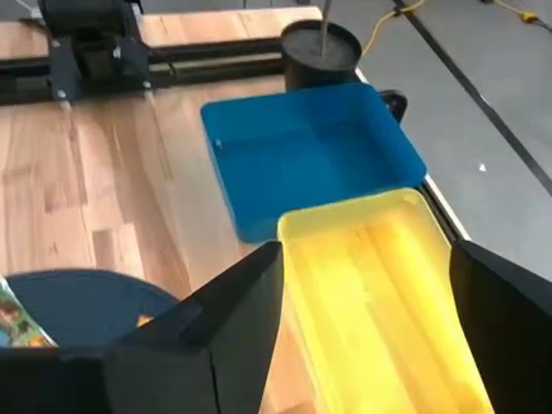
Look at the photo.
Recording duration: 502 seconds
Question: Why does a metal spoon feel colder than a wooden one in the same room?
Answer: Metal conducts heat away from your hand faster than wood does.

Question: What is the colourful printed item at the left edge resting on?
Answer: The colourful printed item is on a dark, round, plate-like object.

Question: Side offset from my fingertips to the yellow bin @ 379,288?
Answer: right by 4.8 cm

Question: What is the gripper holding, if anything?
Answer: Nothing; its fingers are open

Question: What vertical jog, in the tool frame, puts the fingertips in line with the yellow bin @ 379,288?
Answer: down by 23.5 cm

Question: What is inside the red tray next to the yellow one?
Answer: The tray is blue, and it looks empty

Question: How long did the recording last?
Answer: The recording lasted 502 seconds.

